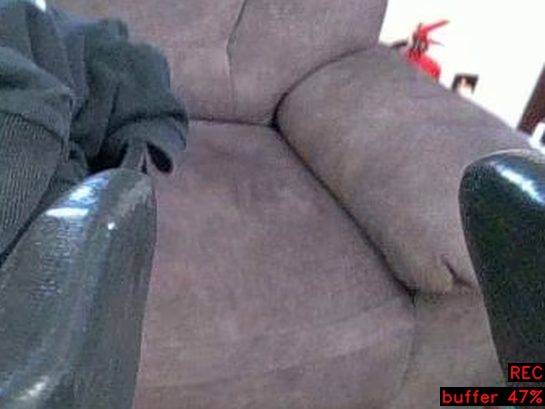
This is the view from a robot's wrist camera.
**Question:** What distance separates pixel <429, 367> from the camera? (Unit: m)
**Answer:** 0.906 m, roughly.

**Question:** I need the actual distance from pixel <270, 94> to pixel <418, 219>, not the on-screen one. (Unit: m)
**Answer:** Somewhere around 0.411 m.

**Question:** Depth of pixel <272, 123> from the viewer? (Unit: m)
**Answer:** Looks like 1.184 m.

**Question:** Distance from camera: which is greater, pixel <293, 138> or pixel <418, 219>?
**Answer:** Pixel <293, 138> is deeper.

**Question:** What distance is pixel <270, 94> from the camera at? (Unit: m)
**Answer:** Roughly 1.150 m from the viewpoint.

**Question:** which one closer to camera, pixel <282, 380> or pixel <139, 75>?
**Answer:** The nearer one is pixel <139, 75>.

